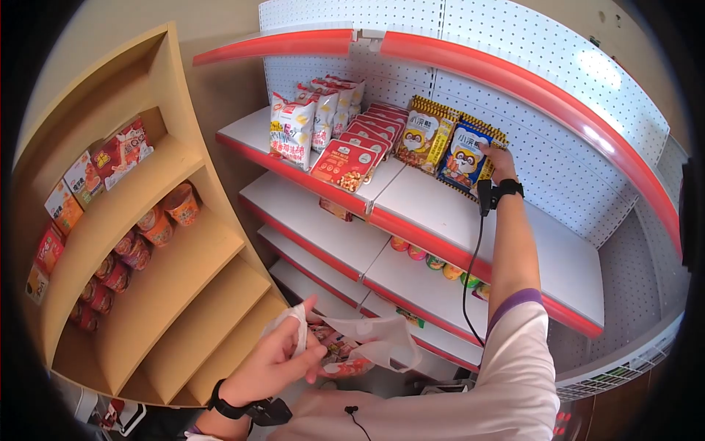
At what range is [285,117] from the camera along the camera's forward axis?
447 mm

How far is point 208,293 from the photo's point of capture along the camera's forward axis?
73.5 centimetres

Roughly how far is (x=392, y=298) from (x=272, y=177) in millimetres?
688

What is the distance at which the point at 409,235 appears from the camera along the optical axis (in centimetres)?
43.8

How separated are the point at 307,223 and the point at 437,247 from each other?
0.553 meters

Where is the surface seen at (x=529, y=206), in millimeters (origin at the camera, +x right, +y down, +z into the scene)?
(514, -29, 508)

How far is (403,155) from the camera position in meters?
0.557

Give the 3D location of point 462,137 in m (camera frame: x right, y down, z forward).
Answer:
(0.259, -0.186, 0.466)

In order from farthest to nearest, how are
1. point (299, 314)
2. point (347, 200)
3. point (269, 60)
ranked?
point (269, 60) > point (347, 200) > point (299, 314)

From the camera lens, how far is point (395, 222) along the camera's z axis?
44.5 centimetres

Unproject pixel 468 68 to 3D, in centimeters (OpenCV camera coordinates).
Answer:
(12.9, -16.5, 18.6)

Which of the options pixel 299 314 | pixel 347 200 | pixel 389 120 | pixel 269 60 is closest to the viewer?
pixel 299 314

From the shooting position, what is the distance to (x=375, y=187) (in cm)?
49.8

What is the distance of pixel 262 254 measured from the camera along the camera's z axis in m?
1.309

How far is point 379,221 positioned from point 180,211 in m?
0.650

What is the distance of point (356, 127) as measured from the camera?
56.9cm

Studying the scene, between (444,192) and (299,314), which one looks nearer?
(299,314)

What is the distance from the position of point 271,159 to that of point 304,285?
91.8cm

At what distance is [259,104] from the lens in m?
0.852

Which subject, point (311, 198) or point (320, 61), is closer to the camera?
point (320, 61)

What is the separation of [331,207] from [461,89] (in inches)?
23.31

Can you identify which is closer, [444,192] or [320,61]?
[444,192]

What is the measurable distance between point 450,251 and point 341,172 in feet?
0.945
